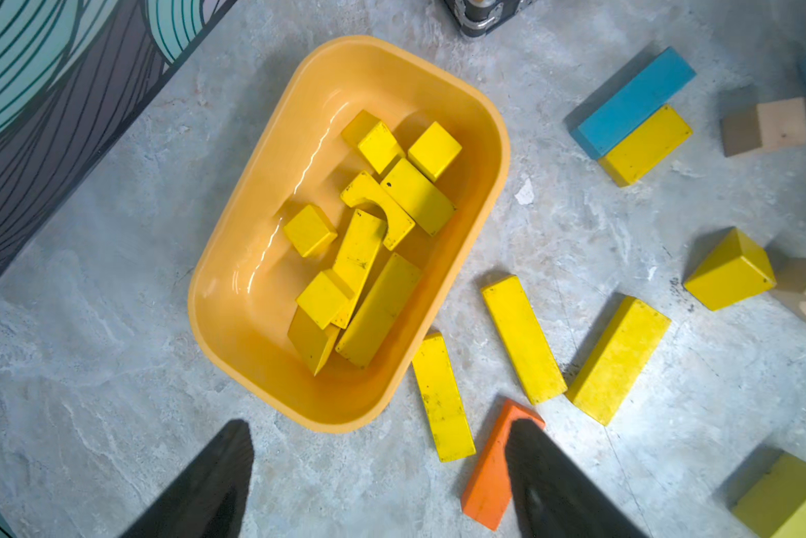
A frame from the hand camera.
If a detector's box slid from the orange bar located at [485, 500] onto the blue block located at [663, 78] by mistake, did it slide right or left?
Right
In the camera image, which side of the blue block located at [663, 78], left or right, is the one farther from the gripper?
Right
If the picture were mirrored horizontally, on which side of the orange bar would the small yellow brick located at [636, 328] show up, right or left?
Left
